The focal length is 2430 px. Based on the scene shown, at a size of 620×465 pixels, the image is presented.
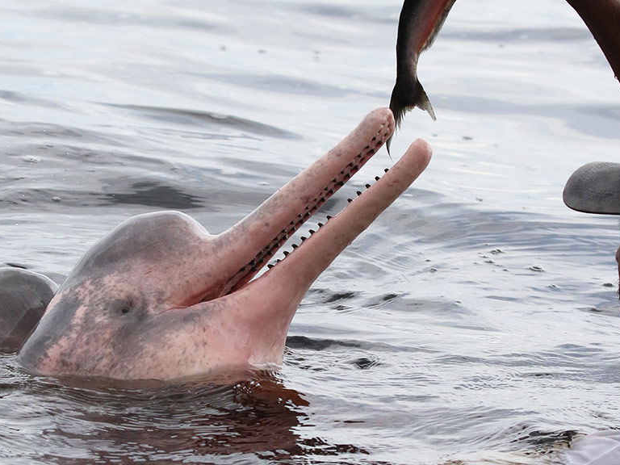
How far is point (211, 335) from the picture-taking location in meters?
10.8

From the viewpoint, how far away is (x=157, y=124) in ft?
88.3

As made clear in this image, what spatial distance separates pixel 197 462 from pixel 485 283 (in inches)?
320

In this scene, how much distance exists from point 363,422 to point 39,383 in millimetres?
1568

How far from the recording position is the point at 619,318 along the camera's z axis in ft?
50.6

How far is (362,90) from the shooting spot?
3184 cm

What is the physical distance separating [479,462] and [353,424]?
5.17 feet

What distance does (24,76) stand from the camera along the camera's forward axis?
31.3 meters

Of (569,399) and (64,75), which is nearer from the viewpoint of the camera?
(569,399)

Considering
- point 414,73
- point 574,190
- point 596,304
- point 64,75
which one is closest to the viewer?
point 574,190

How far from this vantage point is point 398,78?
10.3 meters

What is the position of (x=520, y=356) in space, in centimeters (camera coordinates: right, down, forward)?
(115, 68, 1332)

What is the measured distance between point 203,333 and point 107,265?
0.77m

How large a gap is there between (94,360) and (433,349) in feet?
9.89

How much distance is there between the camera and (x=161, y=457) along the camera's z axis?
30.0ft

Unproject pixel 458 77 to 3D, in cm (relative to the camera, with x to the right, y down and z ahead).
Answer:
(212, -223, 3482)

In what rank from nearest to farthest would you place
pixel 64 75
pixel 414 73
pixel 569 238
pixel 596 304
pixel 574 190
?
pixel 574 190, pixel 414 73, pixel 596 304, pixel 569 238, pixel 64 75

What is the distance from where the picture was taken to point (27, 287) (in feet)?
42.1

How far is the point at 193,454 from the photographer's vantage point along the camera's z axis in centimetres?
918

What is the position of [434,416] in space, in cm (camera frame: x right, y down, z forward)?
(54, 80, 1048)

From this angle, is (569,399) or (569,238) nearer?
(569,399)

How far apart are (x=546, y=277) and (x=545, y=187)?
6.43 meters

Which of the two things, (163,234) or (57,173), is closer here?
(163,234)
